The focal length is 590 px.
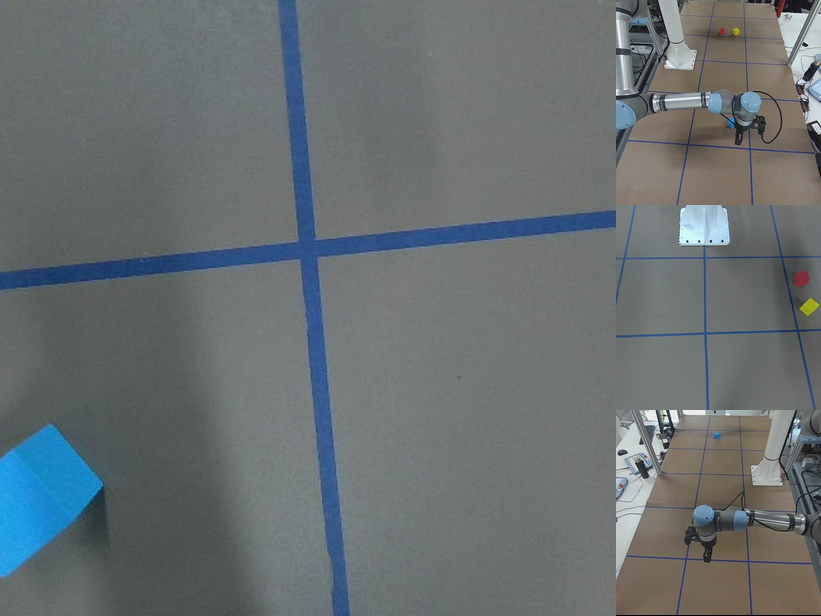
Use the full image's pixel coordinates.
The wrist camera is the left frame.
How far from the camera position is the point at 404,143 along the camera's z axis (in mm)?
340

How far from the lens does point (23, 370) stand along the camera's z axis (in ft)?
1.125

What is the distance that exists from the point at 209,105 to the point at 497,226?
7.06 inches

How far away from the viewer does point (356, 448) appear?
0.353m

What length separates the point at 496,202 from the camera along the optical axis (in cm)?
34.4

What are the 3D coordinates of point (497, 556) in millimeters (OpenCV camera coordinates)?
(115, 151, 360)

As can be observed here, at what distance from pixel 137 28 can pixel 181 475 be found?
25.8cm

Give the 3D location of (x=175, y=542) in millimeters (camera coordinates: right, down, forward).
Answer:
(-79, 140, 354)

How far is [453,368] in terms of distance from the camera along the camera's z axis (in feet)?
1.152

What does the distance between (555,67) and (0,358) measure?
0.361 metres

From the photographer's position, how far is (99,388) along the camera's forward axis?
345mm

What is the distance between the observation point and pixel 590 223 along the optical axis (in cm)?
34.7

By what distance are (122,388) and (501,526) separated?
0.791ft

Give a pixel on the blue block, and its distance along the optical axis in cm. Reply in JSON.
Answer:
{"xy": [22, 501], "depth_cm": 29.5}

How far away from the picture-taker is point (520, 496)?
358 millimetres
